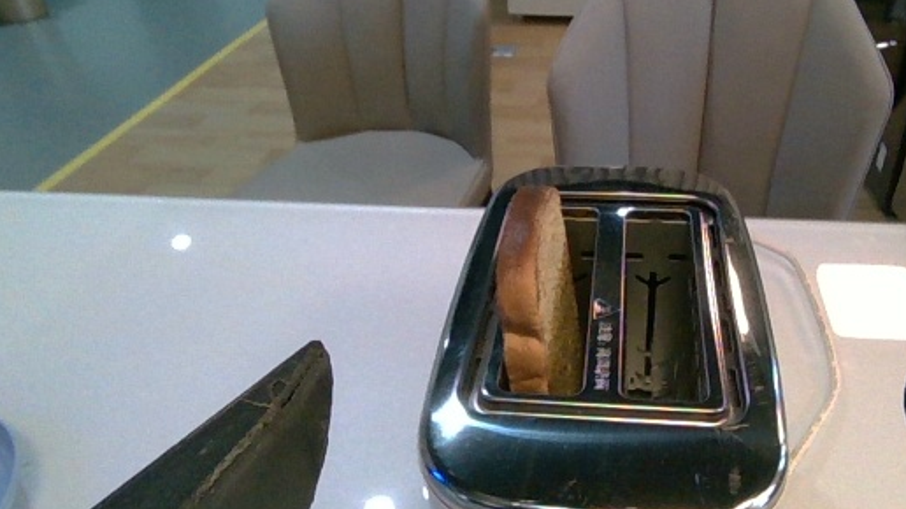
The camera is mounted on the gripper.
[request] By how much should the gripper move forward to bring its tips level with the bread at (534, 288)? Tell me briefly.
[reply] 6.7 inches ahead.
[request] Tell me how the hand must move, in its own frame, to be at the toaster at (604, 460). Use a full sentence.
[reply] Move 0.3 inches to the right, 5.8 inches down and 4.3 inches forward.
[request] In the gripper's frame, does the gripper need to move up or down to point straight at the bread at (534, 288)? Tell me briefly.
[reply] Shift down.
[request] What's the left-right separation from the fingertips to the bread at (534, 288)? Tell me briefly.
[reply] It comes to 0.8 inches to the left.
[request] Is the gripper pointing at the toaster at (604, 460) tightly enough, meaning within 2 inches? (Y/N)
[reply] N
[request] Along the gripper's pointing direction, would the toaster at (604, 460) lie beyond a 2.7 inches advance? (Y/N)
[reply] Y
